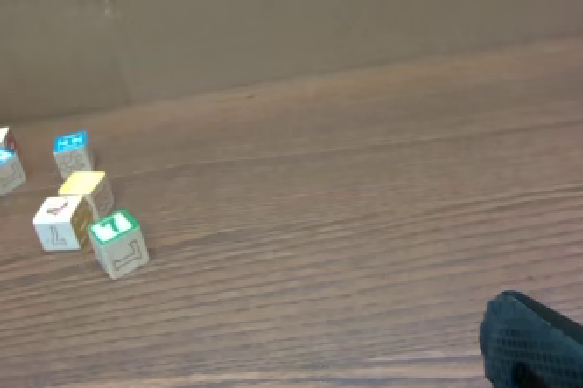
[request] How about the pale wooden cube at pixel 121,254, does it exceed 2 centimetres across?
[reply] yes
